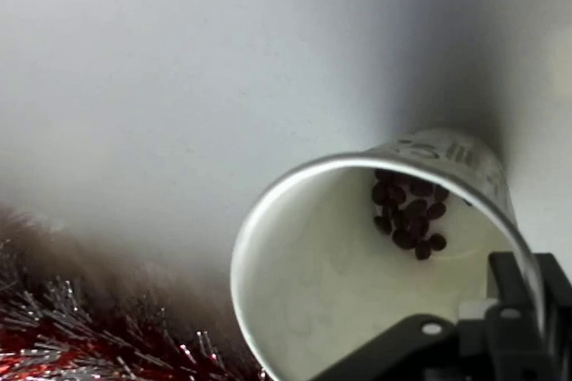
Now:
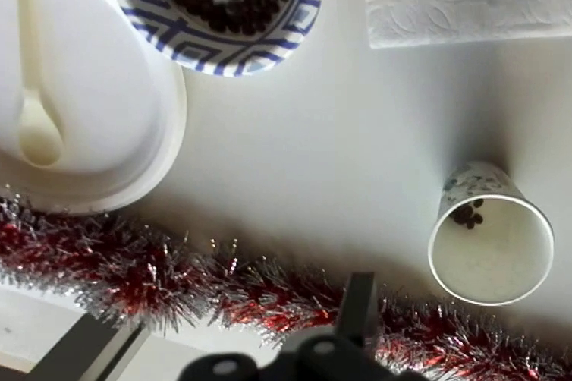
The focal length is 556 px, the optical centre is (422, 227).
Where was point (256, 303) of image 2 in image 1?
[15, 360]
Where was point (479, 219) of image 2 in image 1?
[439, 243]
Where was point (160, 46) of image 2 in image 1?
out of view
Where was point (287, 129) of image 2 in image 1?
[90, 39]
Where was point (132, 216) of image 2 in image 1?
out of view
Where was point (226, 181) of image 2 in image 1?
out of view
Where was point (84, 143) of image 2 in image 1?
out of view
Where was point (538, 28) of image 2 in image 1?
out of view
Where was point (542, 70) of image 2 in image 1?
out of view
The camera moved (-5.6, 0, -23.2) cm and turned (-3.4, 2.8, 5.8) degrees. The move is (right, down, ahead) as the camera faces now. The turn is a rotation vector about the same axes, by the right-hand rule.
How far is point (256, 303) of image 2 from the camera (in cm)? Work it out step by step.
Same point in image 1: (15, 360)
Lens distortion: small
Without the rotation = (15, 360) rotated by (3.4, -2.8, -5.8) degrees = (-7, 372)
Parallax in x = -7 - 256 = -263 px
Pixels from centre = -7 - 422 = -429 px
Depth = (focal length * move right - pixels from centre * move ahead) / parallax = (556 * (-5.6) - (-429) * (-23.2)) / (-263) = (-3113.6 - 9952.8) / (-263) = -13066.4 / (-263) = 49.7 cm
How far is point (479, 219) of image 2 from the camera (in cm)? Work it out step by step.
Same point in image 1: (439, 243)
Lens distortion: small
Without the rotation = (439, 243) rotated by (3.4, -2.8, -5.8) degrees = (412, 210)
Parallax in x = 412 - 479 = -67 px
Pixels from centre = 412 - 422 = -10 px
Depth = (focal length * move right - pixels from centre * move ahead) / parallax = (556 * (-5.6) - (-10) * (-23.2)) / (-67) = (-3113.6 - 232) / (-67) = -3345.6 / (-67) = 49.9 cm
